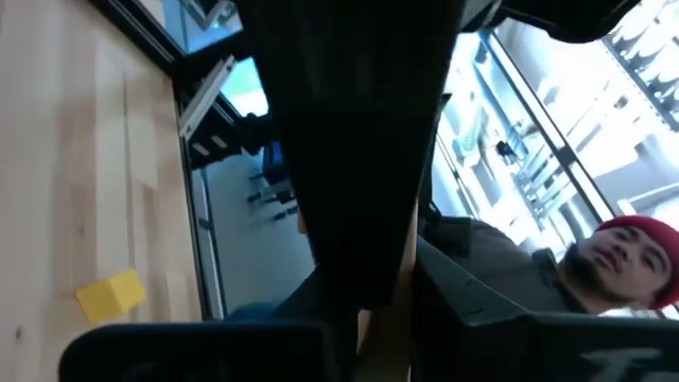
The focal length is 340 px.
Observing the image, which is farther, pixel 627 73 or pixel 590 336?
pixel 627 73

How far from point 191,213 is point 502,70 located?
4408mm

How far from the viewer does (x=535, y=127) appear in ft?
12.640

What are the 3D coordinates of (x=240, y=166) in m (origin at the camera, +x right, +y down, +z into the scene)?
(-0.929, -0.259, 3.112)

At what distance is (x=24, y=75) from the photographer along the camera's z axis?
0.958ft

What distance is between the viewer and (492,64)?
4.108 metres

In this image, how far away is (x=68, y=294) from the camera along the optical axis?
10.16 inches

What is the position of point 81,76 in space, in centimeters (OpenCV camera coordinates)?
(-27.5, -12.4, 35.7)

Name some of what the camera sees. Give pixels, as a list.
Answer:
- person (621, 255)

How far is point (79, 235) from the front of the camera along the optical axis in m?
0.285

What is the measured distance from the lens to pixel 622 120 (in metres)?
3.162

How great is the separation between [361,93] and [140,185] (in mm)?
407

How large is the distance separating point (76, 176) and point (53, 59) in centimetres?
12.4

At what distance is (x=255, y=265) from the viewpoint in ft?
8.619

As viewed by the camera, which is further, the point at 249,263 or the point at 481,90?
the point at 481,90

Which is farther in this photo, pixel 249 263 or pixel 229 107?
pixel 249 263

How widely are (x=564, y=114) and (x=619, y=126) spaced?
0.552 meters

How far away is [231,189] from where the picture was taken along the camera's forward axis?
2765 millimetres
